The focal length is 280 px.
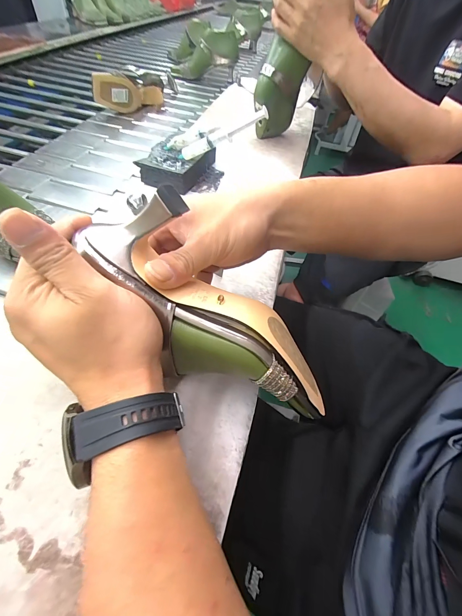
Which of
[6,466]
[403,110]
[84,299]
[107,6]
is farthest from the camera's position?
[107,6]

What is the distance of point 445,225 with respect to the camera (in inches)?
10.75

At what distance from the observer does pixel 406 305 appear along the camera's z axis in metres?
1.420

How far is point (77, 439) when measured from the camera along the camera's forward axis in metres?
0.150

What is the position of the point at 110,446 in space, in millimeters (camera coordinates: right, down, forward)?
(-63, 72, 147)

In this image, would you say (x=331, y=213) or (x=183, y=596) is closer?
(x=183, y=596)

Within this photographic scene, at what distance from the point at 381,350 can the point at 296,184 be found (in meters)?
0.308

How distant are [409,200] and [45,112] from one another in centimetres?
90.2

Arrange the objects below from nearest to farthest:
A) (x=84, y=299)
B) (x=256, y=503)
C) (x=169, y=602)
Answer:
(x=169, y=602)
(x=84, y=299)
(x=256, y=503)

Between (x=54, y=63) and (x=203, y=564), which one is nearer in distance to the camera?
(x=203, y=564)

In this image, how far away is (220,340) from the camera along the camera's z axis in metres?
0.199

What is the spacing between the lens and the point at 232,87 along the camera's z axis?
33.07 inches

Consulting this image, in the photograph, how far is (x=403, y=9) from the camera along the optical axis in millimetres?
605

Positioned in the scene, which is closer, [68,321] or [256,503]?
[68,321]

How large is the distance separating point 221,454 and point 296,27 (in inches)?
24.66

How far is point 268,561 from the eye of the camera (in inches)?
12.33

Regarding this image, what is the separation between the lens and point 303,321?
19.32 inches

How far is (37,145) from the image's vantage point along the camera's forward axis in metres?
0.606

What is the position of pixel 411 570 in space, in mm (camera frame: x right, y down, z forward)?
(158, 230, 248)

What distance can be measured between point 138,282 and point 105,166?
530mm

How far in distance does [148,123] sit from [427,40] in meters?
0.632

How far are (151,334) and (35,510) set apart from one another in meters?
0.146

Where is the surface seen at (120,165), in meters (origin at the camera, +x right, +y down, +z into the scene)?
(-0.236, -0.303, 0.602)
